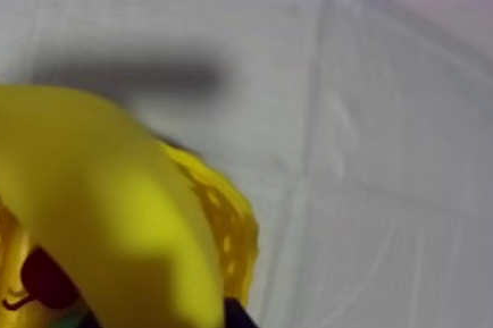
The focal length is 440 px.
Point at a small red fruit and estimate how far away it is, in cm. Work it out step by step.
Position in the image: (50, 283)
Edge pixels: (21, 276), (74, 300)
Apparent size = sqrt((74 - 21)^2 + (300 - 276)^2) = 58 px
Real size ≈ 4.1 cm
Depth = focal length * real size / apparent size = 440 * 4.1 / 58 = 31.1 cm
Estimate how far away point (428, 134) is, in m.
0.406
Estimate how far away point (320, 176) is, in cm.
37.7
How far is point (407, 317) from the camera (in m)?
0.416
